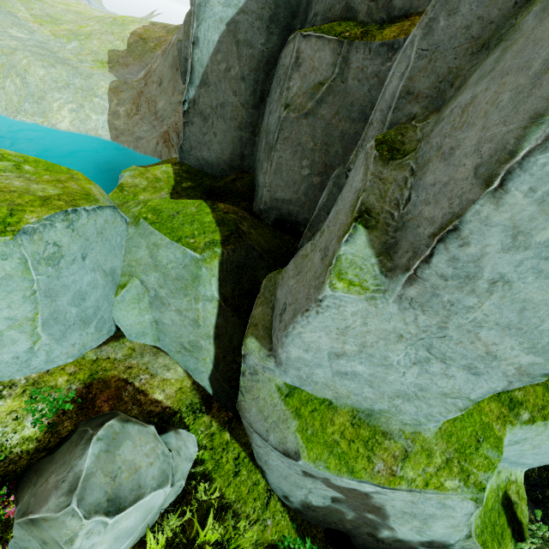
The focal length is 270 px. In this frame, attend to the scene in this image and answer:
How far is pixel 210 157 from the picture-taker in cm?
787

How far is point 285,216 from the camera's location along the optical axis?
6.42 m

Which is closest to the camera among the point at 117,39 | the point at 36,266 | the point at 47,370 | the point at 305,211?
the point at 36,266

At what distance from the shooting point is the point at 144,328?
476cm

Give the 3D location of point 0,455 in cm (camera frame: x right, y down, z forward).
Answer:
(-288, 190, 289)

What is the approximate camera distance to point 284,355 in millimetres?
3174

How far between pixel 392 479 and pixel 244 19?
26.2 ft

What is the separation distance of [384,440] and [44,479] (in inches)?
128

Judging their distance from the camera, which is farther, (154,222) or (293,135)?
(293,135)

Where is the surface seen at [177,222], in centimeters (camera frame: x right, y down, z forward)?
(-161, -86, 455)

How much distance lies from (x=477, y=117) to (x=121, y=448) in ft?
13.0

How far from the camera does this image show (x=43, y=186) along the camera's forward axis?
3471 mm

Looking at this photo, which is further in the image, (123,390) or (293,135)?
(293,135)

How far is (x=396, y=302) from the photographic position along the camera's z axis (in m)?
2.39

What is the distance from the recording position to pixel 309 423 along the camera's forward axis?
313cm

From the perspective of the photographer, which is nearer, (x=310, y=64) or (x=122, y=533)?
(x=122, y=533)

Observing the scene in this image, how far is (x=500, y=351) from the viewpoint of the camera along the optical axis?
7.30 feet

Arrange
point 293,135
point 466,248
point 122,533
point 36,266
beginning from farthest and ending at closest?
point 293,135
point 36,266
point 122,533
point 466,248

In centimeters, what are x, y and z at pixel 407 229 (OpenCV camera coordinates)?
(110, -37, 226)

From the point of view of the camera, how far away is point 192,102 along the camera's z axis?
704 cm

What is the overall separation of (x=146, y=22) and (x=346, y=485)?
155 feet

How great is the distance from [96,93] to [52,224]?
3037 centimetres

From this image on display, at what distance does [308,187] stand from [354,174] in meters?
3.18
